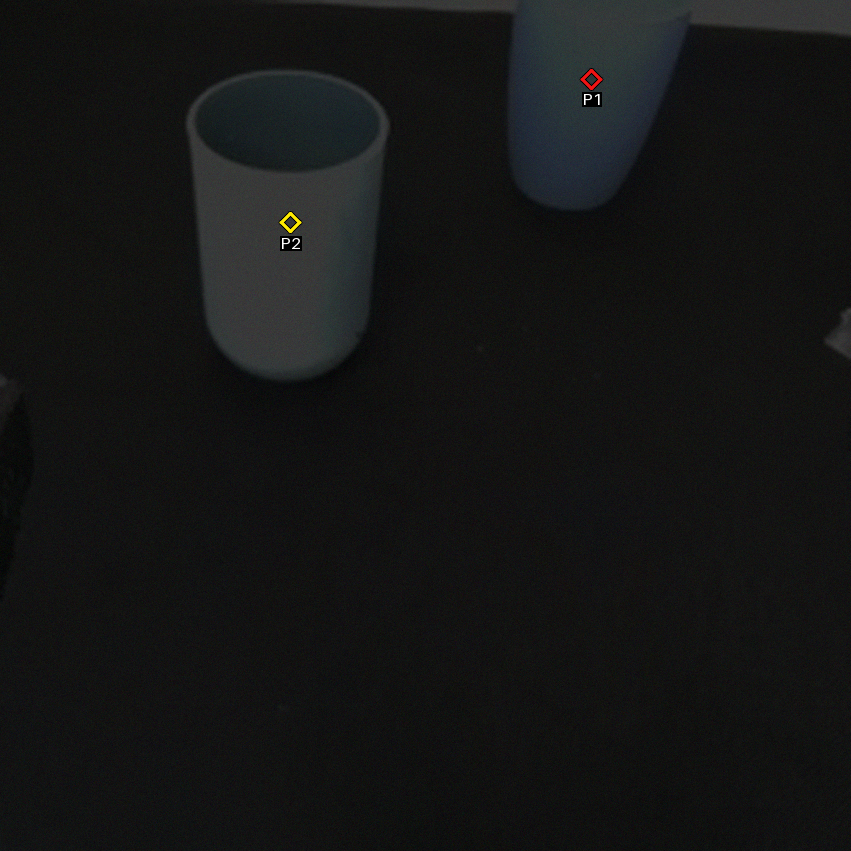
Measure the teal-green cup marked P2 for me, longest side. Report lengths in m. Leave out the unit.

0.117

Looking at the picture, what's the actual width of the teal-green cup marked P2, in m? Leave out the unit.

0.065

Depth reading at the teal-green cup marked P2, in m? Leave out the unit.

0.376

